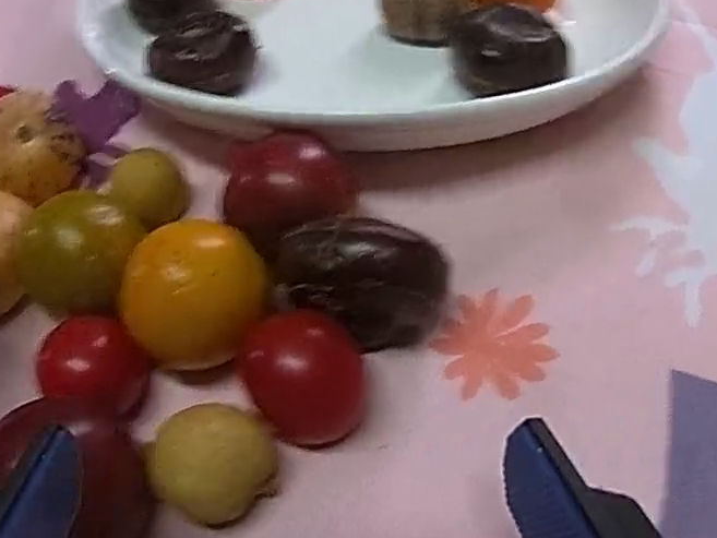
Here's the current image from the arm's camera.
Imagine someone sliding the bright orange round fruit @ 190,291 over to the dark brown wrinkled fruit @ 361,279. Right or left, in the image?

right

When the small yellow fruit @ 214,459 is moved to the dark brown wrinkled fruit @ 361,279, does it go right or left in the photo?

right

What displacement of the dark red plum @ 114,489, in camera-frame left/right, up/down and forward/back, would make it coincide with the small yellow fruit @ 214,459? (in cm) Use signs: + is right and down and forward.

2.1, -0.5, 0.7

On the screen, which way vertically is the bright orange round fruit @ 190,291 from the small yellow fruit @ 214,459? Up or down?

up

Relative to the photo, should the dark red plum be pushed down or up so it arrives at the dark brown wrinkled fruit @ 361,279?

up

Can you confirm whether the bright orange round fruit @ 190,291 is wider than 2 cm?

yes

